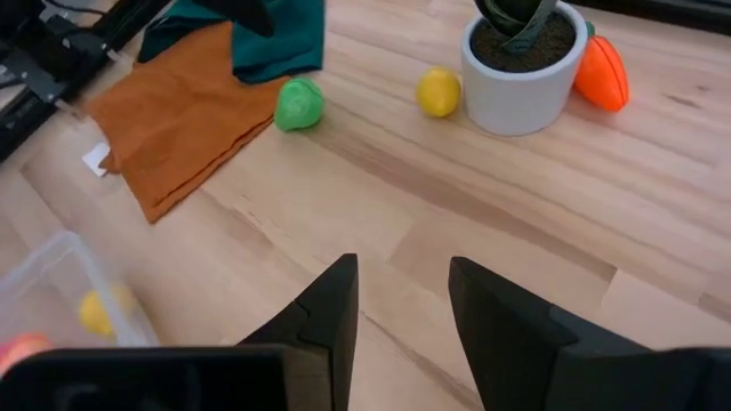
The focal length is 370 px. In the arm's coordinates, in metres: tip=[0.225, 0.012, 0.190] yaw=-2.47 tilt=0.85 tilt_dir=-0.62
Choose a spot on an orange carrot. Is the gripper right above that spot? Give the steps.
Orange carrot: pixel (600, 83)
Spot straight below the gripper: (457, 343)
Gap right in the image ~ 0.143 m
Gap up in the image ~ 0.203 m
Image right, in the arm's axes = (cos(yaw), sin(yaw)) = (cos(-2.47), sin(-2.47)) = (-0.783, -0.622)
Image up, in the arm's axes = (-sin(yaw), cos(yaw)) = (0.622, -0.783)
Move = gap right * image right + gap up * image up = 0.143 * (-0.783, -0.622) + 0.203 * (0.622, -0.783) = (0.014, -0.248) m
New position = tip + move = (0.225, 0.012) + (0.014, -0.248) = (0.239, -0.236) m
Length of the move = sqrt(0.014**2 + (-0.248)**2) = 0.248 m
Lined up (within 0.02 m)? 0.248 >= 0.02, so no
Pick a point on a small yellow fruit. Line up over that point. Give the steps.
Small yellow fruit: pixel (440, 90)
Spot straight below the gripper: (457, 343)
Gap right in the image ~ 0.011 m, after correcting for the viewing angle (in raw pixels, the point is left of the landing spot)
Gap up in the image ~ 0.219 m
Image right, in the arm's axes = (cos(yaw), sin(yaw)) = (cos(-2.47), sin(-2.47)) = (-0.783, -0.622)
Image up, in the arm's axes = (-sin(yaw), cos(yaw)) = (0.622, -0.783)
Move = gap right * image right + gap up * image up = 0.011 * (-0.783, -0.622) + 0.219 * (0.622, -0.783) = (0.128, -0.178) m
New position = tip + move = (0.225, 0.012) + (0.128, -0.178) = (0.353, -0.166) m
Length of the move = sqrt(0.128**2 + (-0.178)**2) = 0.219 m
Lined up before moving (within 0.02 m)? 0.219 >= 0.02, so no
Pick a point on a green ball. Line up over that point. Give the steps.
Green ball: pixel (300, 104)
Spot straight below the gripper: (457, 343)
Gap right in the image ~ -0.130 m
Gap up in the image ~ 0.234 m
Image right, in the arm's axes = (cos(yaw), sin(yaw)) = (cos(-2.47), sin(-2.47)) = (-0.783, -0.622)
Image up, in the arm's axes = (-sin(yaw), cos(yaw)) = (0.622, -0.783)
Move = gap right * image right + gap up * image up = -0.130 * (-0.783, -0.622) + 0.234 * (0.622, -0.783) = (0.247, -0.102) m
New position = tip + move = (0.225, 0.012) + (0.247, -0.102) = (0.472, -0.090) m
Length of the move = sqrt(0.247**2 + (-0.102)**2) = 0.267 m
Lined up before moving (within 0.02 m)? 0.267 >= 0.02, so no
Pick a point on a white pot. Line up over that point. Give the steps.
White pot: pixel (514, 101)
Spot straight below the gripper: (457, 343)
Gap right in the image ~ 0.069 m
Gap up in the image ~ 0.183 m
Image right, in the arm's axes = (cos(yaw), sin(yaw)) = (cos(-2.47), sin(-2.47)) = (-0.783, -0.622)
Image up, in the arm's axes = (-sin(yaw), cos(yaw)) = (0.622, -0.783)
Move = gap right * image right + gap up * image up = 0.069 * (-0.783, -0.622) + 0.183 * (0.622, -0.783) = (0.060, -0.186) m
New position = tip + move = (0.225, 0.012) + (0.060, -0.186) = (0.285, -0.174) m
Length of the move = sqrt(0.060**2 + (-0.186)**2) = 0.195 m
Lined up before moving (within 0.02 m)? 0.195 >= 0.02, so no
